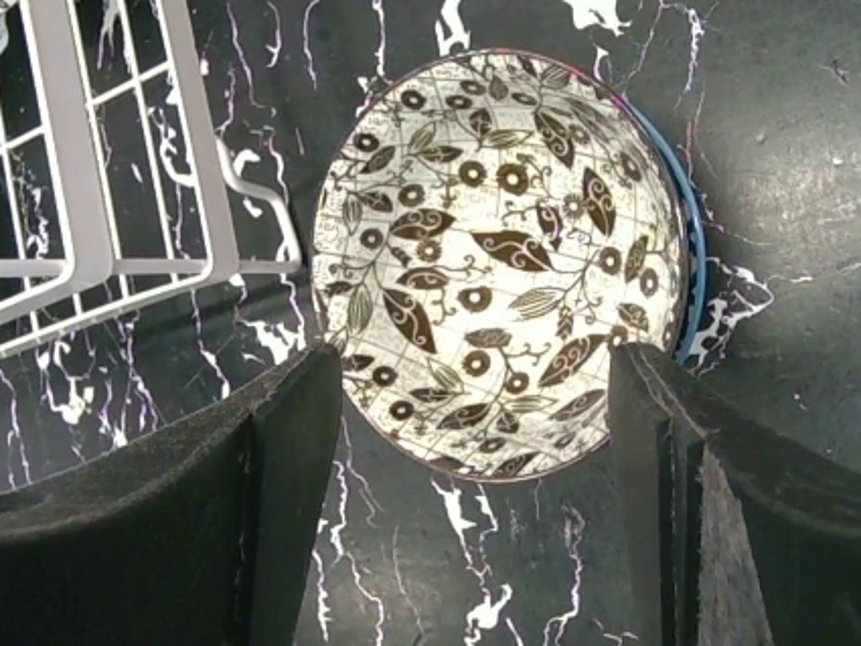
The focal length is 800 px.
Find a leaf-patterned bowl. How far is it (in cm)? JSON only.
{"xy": [501, 237], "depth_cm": 26.3}
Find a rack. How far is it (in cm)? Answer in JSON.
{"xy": [1, 223], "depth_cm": 39.8}
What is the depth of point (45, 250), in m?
0.385
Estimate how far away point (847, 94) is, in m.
0.247
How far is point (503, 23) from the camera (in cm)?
29.2
